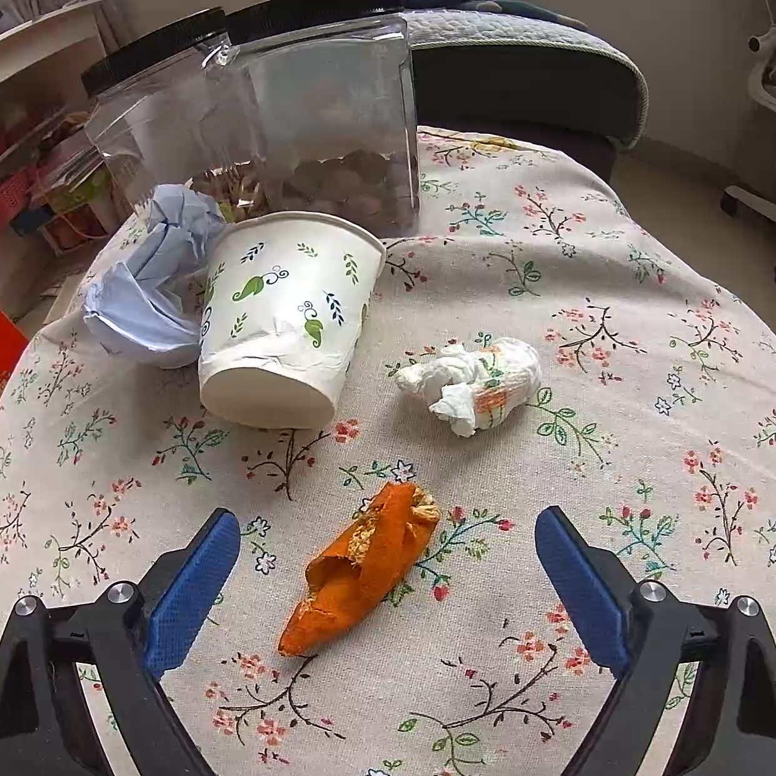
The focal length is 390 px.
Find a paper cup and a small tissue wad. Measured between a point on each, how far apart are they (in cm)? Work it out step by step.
Paper cup: pixel (291, 277), depth ≈ 13.2 cm
Small tissue wad: pixel (471, 388), depth ≈ 13.5 cm
Offset across the image ≈ 7.7 cm
Depth offset = 13.5 − 13.2 = 0.3 cm
Distance = √(offset across the image² + depth offset²) = √(7.7² + 0.3²) = 7.7 cm
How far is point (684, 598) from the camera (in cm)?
10.8
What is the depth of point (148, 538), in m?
0.140
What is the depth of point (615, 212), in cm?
22.0
